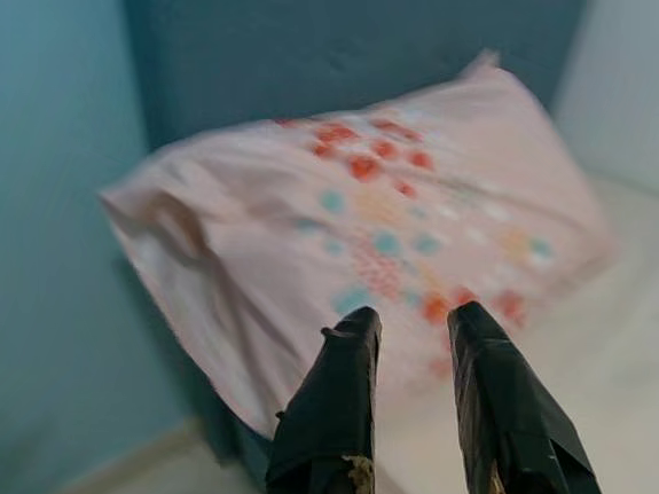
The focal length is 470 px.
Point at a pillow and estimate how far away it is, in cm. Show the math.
Position in the image: (429, 201)
Opposite edges: (306, 119), (437, 381)
Size in pixels = √((437 − 306)² + (381 − 119)²) = 293 px
Real size ≈ 32.5 cm
Depth = focal length × real size ÷ size in pixels = 470 × 32.5 ÷ 293 = 52.1 cm
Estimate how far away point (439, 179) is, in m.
0.547
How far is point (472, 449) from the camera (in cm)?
7.6
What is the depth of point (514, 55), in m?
0.834
